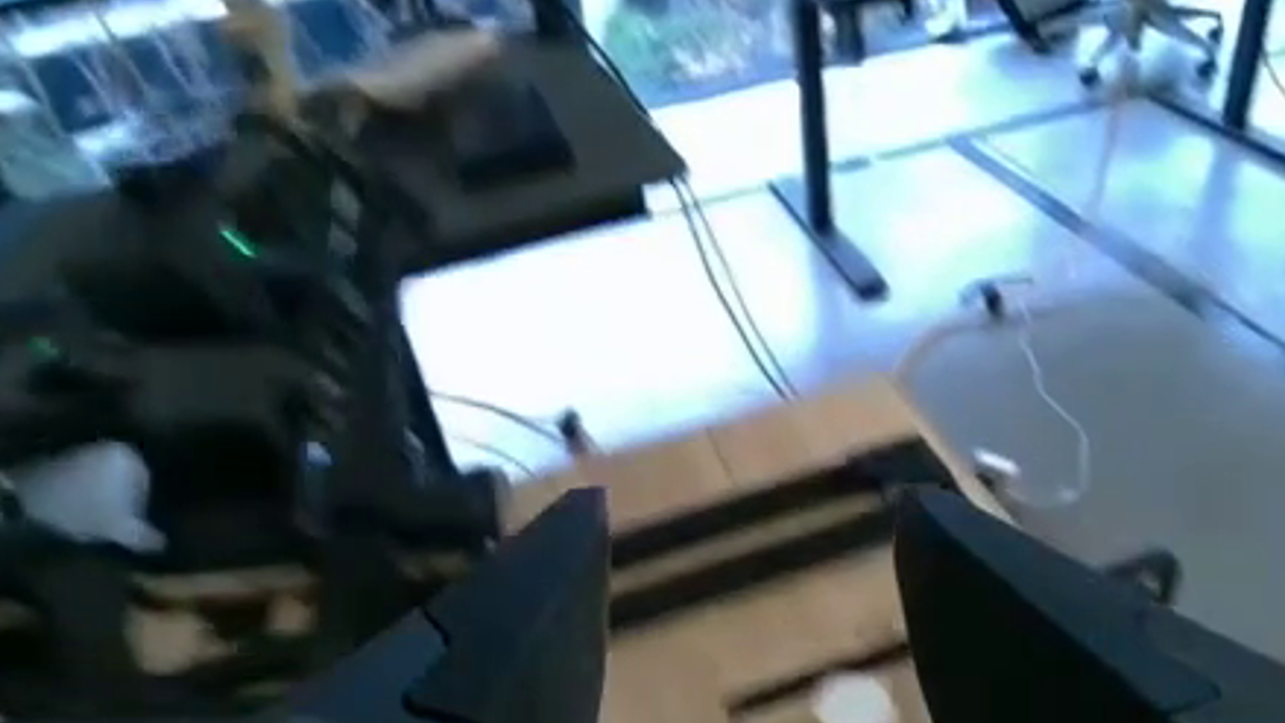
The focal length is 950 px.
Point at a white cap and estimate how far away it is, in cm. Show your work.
Location: (856, 712)
Edges: (815, 711), (897, 711)
Size in the image = 897 − 815 = 82 px
Physical size ≈ 2.9 cm
Distance from the camera = focal length × physical size / size in the image = 950 × 2.9 / 82 = 33.6 cm
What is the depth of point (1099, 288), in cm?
239.5
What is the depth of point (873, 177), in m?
3.05
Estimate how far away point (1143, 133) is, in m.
3.05
